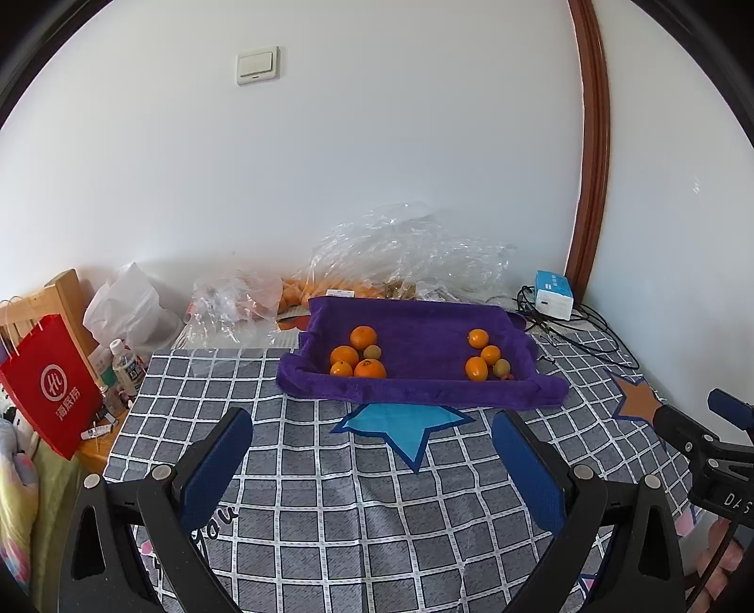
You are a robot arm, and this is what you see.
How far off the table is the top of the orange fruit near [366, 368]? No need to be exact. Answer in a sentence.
It reaches 4 centimeters.
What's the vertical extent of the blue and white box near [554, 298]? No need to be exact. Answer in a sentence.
I'd say 6 centimeters.
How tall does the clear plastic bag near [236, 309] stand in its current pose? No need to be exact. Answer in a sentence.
It's 8 centimeters tall.
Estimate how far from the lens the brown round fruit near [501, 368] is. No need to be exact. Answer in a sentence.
It's roughly 39 centimeters from the lens.
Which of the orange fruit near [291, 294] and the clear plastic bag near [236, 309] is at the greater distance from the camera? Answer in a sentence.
I think the orange fruit.
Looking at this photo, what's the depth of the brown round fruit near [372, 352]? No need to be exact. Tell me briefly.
42 centimeters from the camera.
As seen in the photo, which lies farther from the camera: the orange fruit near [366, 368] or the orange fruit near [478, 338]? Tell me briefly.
The orange fruit near [478, 338].
